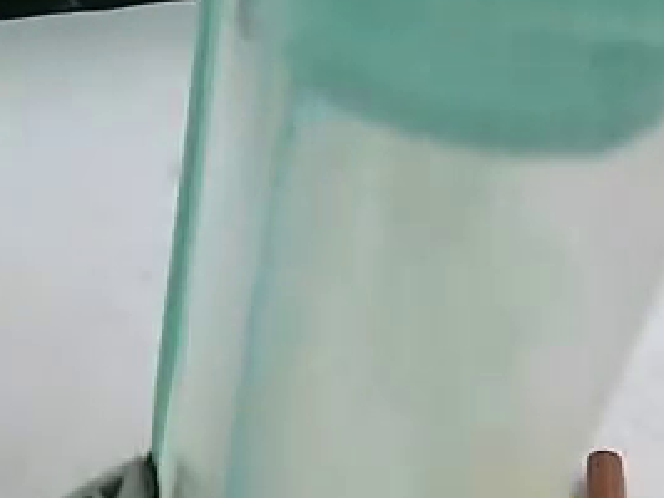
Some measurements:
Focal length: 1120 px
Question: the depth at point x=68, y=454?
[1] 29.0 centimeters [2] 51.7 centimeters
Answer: [1]

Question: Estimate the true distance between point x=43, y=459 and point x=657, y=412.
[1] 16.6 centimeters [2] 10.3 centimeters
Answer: [1]

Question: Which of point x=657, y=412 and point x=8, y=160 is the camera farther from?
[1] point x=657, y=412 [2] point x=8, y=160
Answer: [2]

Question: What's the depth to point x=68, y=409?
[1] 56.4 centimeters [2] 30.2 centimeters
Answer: [2]

